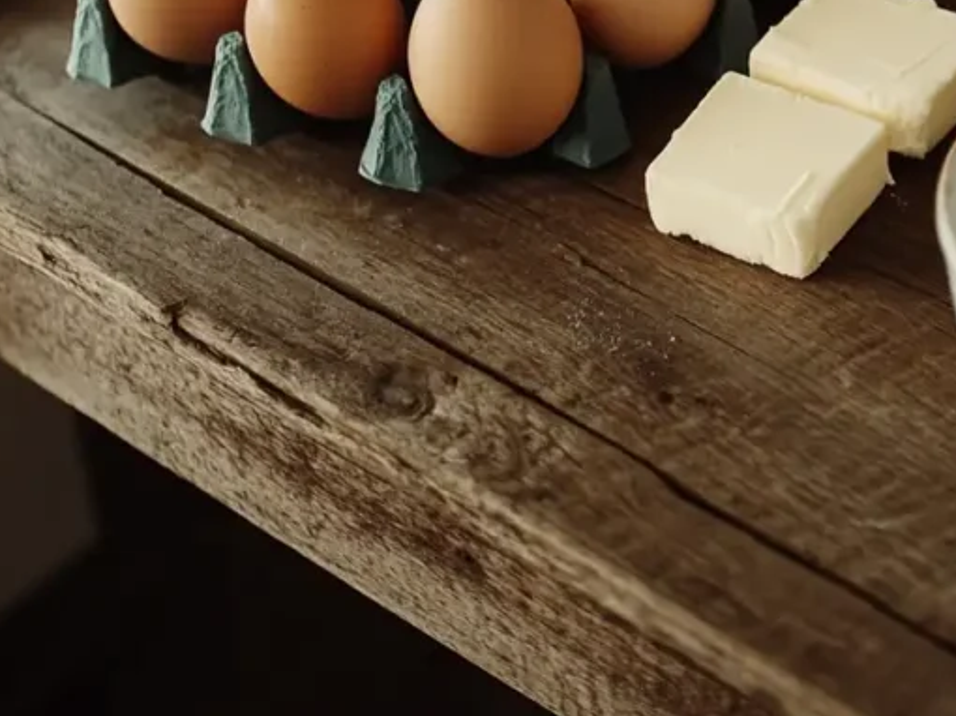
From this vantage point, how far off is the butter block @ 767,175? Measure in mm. roughly 846 mm
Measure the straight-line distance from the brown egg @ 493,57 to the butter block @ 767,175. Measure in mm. roughly 78 mm
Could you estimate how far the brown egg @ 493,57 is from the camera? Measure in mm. roughly 848 mm
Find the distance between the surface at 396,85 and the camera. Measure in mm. roughly 864 mm
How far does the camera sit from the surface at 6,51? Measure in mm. roughly 930 mm
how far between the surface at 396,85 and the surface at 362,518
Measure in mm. roughly 117 mm
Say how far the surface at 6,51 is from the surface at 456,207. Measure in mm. roughly 155 mm
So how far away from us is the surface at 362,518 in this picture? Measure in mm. roughly 827 mm
